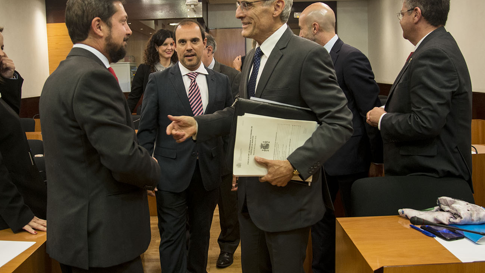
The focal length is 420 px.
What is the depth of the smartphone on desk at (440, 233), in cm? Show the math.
Edge pixels: (420, 226), (464, 237)
Actual size ≈ 17.2 cm
Apparent size = sqrt((464 - 420)^2 + (237 - 226)^2) = 45 px
Depth = focal length * actual size / apparent size = 420 * 17.2 / 45 = 160.5 cm
